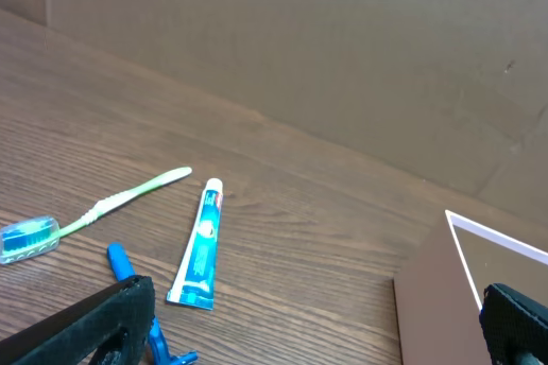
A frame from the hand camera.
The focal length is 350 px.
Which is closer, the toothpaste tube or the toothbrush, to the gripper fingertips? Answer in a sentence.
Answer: Of the toothbrush and the toothpaste tube, the fingertips are closer to the toothpaste tube.
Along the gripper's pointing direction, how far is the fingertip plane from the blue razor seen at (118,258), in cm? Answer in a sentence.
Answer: Depth-wise, along the approach, the blue razor seen at (118,258) lies in front of the fingers by 12.9 centimetres.
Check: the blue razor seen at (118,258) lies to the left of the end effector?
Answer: yep
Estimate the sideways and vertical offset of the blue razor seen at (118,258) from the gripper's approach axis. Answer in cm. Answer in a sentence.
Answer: The alignment correction needed for the blue razor seen at (118,258) in the gripper frame is 14.6 centimetres left and 9.5 centimetres down.
